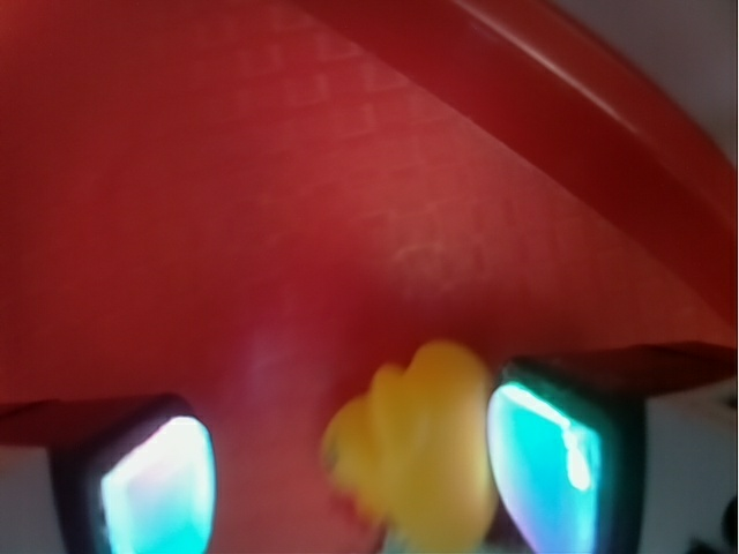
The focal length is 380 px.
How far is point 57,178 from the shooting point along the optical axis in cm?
9.9

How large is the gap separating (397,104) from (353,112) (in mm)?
12

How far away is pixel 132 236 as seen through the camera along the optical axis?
0.100 metres

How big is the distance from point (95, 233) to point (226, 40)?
63mm

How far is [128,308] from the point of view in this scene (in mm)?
100

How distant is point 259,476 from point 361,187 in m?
0.082

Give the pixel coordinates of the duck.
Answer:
(422, 443)

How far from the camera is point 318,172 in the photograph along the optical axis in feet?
0.330

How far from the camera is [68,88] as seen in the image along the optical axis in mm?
99

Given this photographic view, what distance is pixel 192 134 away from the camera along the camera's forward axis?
100mm

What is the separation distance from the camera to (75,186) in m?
0.100

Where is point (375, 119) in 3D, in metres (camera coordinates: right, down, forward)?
(0.007, -0.043, 0.100)

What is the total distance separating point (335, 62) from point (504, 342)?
0.087 meters

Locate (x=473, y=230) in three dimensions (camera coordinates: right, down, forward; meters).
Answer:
(0.033, -0.014, 0.101)

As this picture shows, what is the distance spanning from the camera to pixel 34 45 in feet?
0.320
